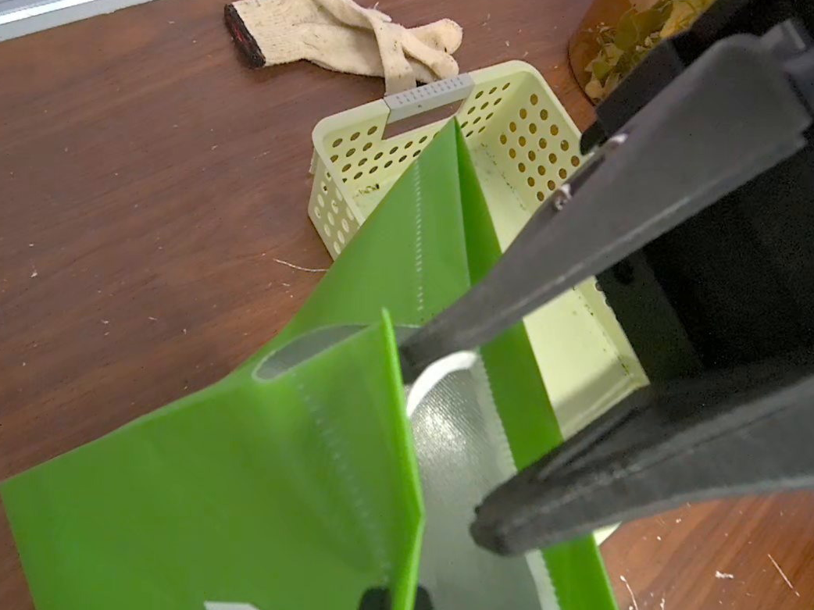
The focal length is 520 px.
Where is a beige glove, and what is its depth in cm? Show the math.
Location: (303, 20)
Opposite edges: (225, 11), (452, 58)
Size in pixels = sqrt((452 - 225)^2 + (58 - 11)^2) = 232 px
True size ≈ 20.7 cm
Distance = focal length * true size / size in pixels = 520 * 20.7 / 232 = 46.4 cm
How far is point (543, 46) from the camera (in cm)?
57.7
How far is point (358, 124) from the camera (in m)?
0.36
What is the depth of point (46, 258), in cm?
34.7
